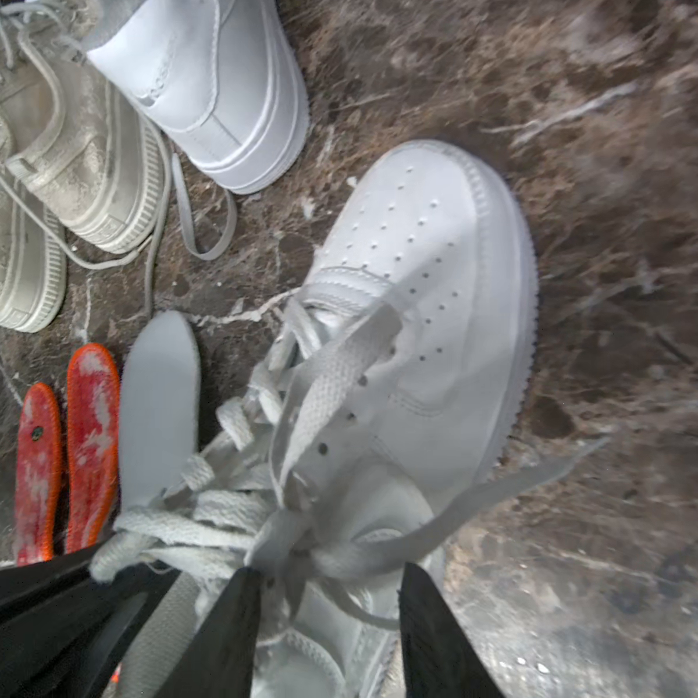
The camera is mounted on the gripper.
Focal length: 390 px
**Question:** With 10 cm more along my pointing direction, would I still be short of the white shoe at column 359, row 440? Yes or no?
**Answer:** No.

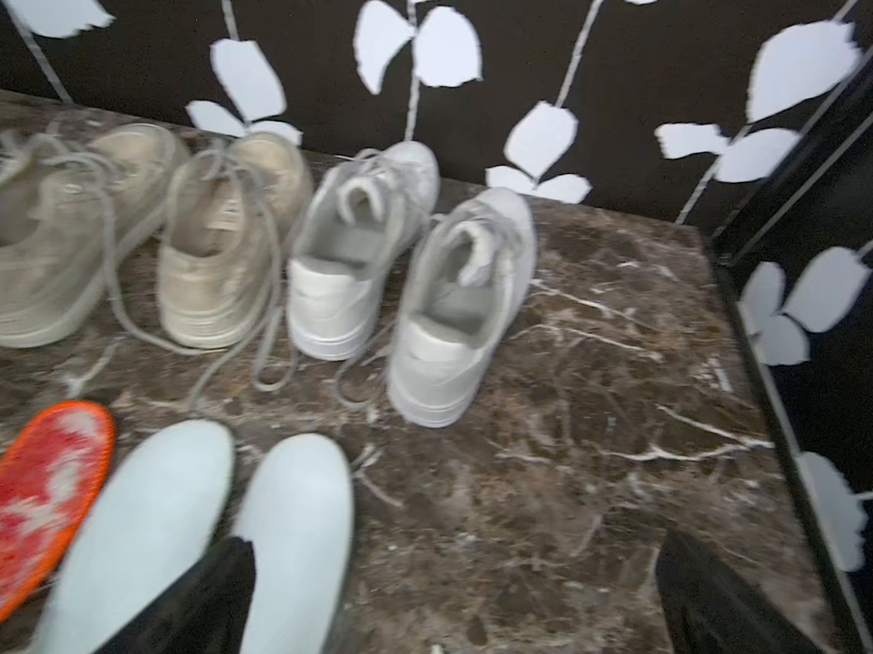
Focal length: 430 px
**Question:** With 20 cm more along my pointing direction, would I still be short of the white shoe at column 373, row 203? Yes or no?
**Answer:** Yes.

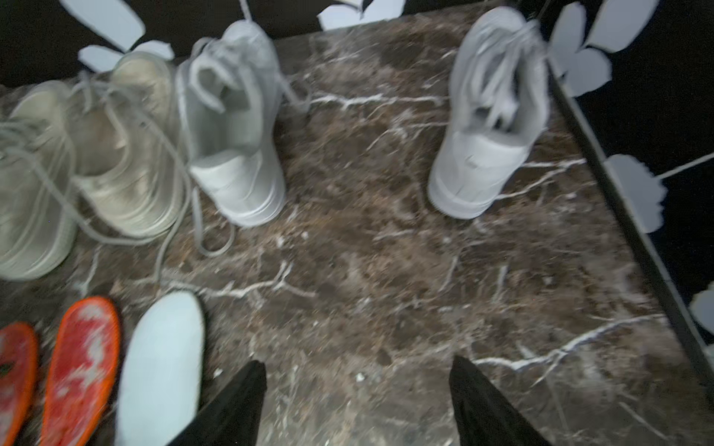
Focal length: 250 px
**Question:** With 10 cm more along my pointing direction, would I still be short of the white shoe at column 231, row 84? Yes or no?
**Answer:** Yes.

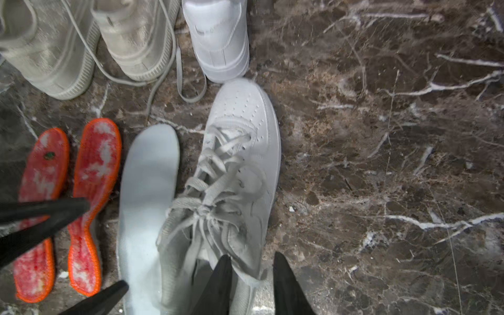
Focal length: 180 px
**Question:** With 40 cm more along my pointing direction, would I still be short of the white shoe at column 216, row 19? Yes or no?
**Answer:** No.

